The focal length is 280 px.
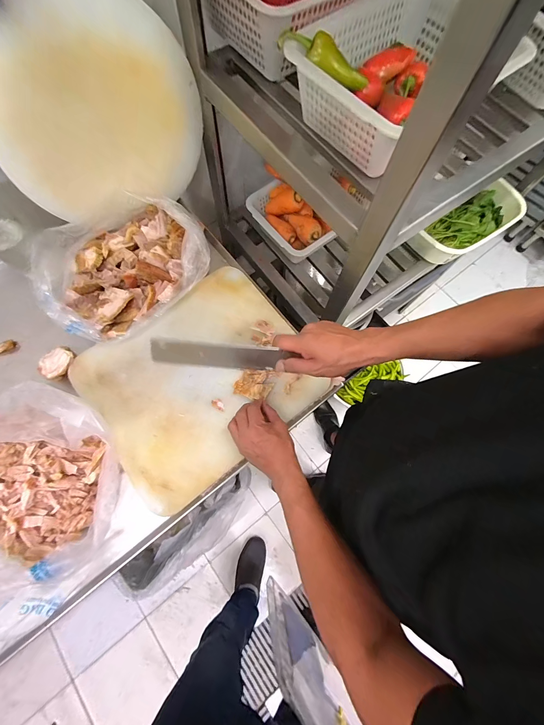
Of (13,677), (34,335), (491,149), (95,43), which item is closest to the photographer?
(95,43)

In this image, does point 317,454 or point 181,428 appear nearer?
point 181,428

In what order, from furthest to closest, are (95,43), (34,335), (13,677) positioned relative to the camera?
(13,677) → (34,335) → (95,43)

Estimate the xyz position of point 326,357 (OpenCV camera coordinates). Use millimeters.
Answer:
(73, -7, 376)

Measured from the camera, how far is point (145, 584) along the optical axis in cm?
89.6

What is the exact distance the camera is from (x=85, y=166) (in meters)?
0.529

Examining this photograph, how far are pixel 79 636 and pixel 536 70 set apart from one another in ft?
6.636

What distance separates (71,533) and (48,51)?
72.3 cm

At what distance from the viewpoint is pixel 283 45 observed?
1.228 feet

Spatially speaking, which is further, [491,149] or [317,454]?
[317,454]

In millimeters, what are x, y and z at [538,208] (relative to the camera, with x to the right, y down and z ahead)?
(1407, -816, 1486)

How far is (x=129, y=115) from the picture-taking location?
1.669 ft

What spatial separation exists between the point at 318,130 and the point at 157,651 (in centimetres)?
167.8

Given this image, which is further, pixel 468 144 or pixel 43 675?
pixel 43 675

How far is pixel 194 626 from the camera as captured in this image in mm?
1094

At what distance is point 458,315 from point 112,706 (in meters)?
1.671

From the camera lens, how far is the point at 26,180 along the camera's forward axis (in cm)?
48.7

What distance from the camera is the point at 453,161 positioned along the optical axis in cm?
45.4

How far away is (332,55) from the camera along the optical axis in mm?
383

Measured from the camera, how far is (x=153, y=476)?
474 millimetres

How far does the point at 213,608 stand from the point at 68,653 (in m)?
0.555

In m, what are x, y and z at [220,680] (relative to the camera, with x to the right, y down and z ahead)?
(-0.092, 0.563, 0.497)

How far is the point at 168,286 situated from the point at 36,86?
13.22 inches
